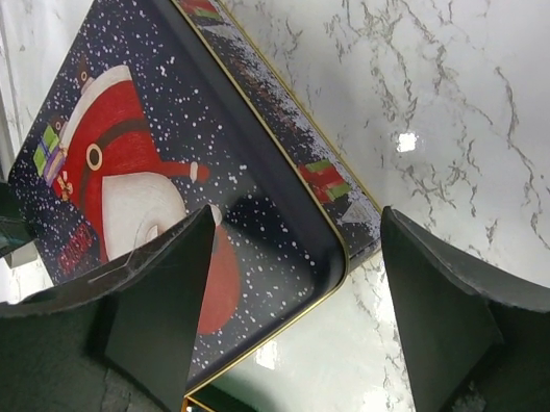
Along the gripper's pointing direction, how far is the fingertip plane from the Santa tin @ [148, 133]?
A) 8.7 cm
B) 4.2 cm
B

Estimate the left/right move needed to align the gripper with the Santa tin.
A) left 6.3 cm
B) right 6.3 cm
A

